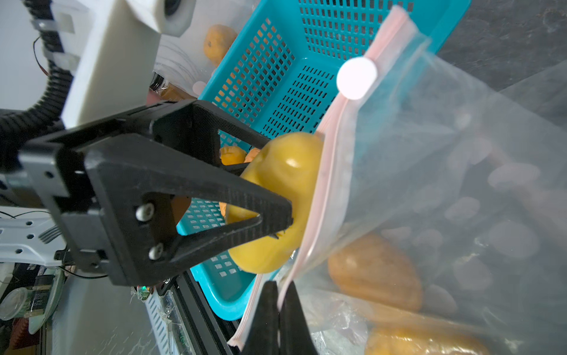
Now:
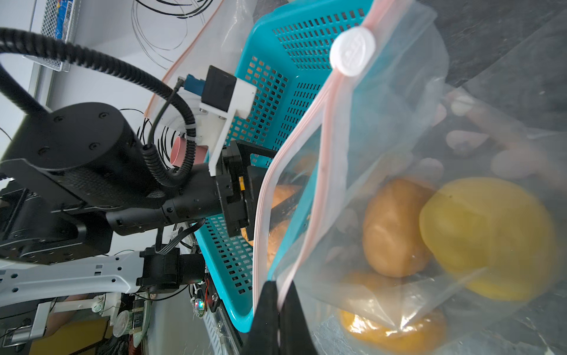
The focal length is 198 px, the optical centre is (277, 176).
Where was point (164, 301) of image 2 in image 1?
[87, 280]
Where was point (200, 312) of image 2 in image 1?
[144, 294]
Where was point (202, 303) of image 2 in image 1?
[147, 285]
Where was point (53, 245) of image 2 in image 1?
moved
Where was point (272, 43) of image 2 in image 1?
[292, 12]
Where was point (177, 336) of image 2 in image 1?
[101, 321]
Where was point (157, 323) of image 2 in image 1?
[72, 305]
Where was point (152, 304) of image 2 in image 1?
[66, 282]
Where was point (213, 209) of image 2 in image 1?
moved
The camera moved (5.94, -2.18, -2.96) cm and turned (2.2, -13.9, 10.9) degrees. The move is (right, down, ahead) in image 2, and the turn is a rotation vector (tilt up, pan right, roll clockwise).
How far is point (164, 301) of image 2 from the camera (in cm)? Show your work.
Same point in image 1: (87, 280)
Lens distortion: small, but non-square pixels can throw off triangulation
Depth: about 67.0 cm
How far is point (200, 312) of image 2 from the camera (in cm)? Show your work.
Same point in image 1: (144, 294)
Lens distortion: small, but non-square pixels can throw off triangulation
Depth: about 44.7 cm
